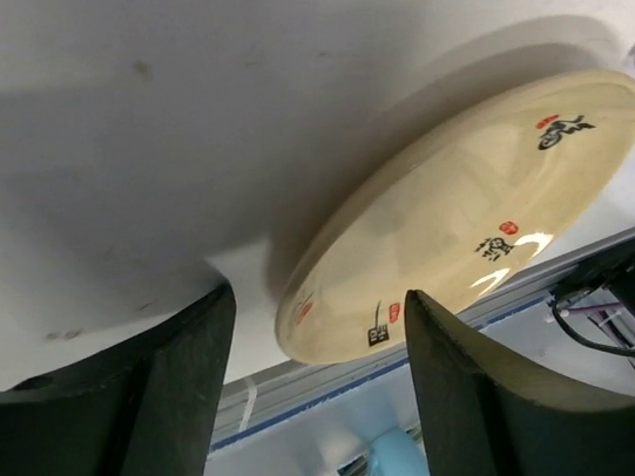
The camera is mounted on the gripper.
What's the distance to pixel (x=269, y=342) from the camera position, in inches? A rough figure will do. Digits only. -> 8
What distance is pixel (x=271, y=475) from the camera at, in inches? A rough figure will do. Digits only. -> 19
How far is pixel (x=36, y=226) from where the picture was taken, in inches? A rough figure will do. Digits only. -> 4
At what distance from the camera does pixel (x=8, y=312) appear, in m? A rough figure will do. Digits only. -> 0.11
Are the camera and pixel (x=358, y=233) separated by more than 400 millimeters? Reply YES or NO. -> NO
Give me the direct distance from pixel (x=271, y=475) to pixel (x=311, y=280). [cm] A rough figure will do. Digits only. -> 40
